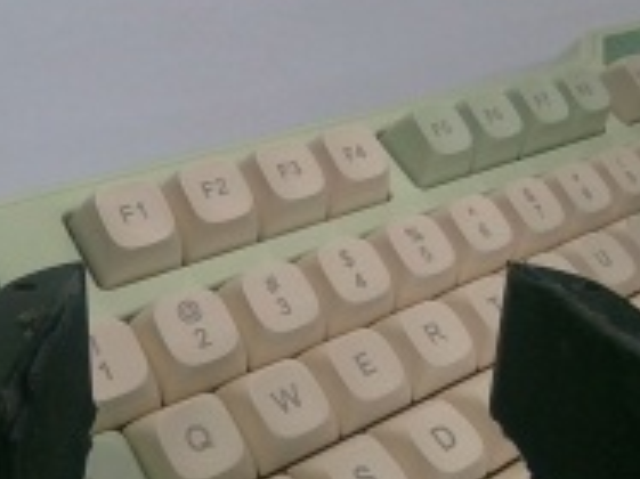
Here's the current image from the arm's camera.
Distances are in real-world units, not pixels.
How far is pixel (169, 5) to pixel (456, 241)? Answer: 14.9 cm
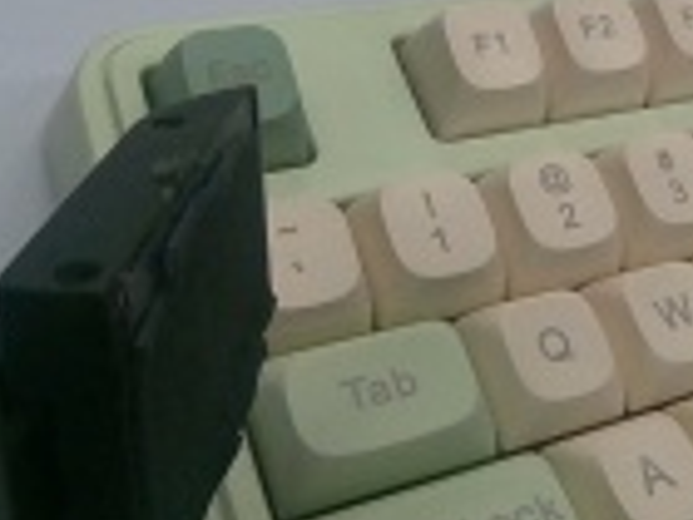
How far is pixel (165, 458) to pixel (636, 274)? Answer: 8.2 cm
